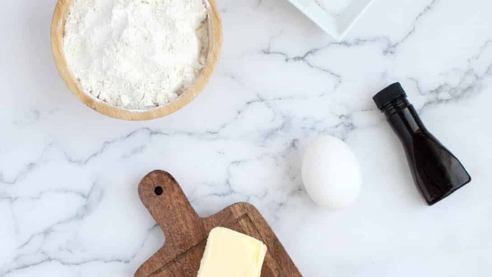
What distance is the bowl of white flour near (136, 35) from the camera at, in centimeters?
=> Estimated at 64.2 cm.
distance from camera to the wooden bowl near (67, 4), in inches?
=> Maybe 25.6 in.
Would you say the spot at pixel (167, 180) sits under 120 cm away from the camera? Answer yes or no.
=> Yes
